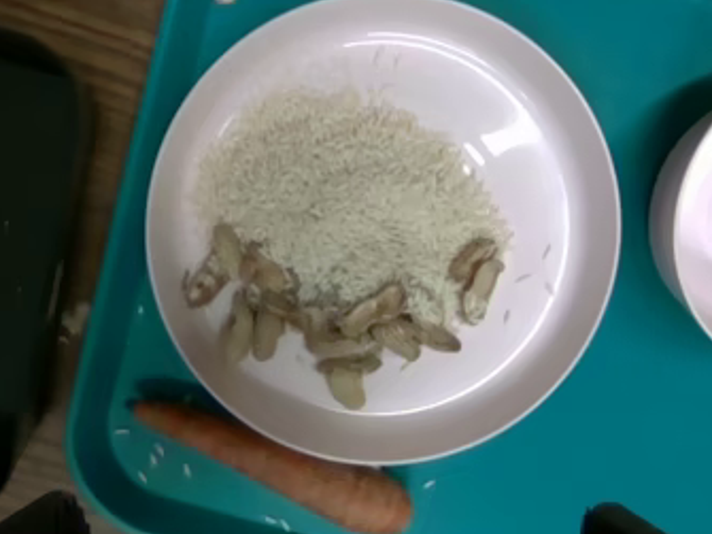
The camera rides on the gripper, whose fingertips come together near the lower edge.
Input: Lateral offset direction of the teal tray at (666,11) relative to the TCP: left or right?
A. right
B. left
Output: A. right
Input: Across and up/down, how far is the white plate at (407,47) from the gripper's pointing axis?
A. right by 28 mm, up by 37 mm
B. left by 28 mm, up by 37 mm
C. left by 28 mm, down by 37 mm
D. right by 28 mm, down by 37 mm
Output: A. right by 28 mm, up by 37 mm
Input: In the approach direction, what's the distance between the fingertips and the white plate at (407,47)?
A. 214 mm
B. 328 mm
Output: A. 214 mm
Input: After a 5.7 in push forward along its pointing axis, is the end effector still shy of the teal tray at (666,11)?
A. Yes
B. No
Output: A. Yes
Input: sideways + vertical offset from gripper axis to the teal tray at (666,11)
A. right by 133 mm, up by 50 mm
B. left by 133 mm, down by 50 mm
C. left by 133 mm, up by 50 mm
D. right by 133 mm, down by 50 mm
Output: A. right by 133 mm, up by 50 mm
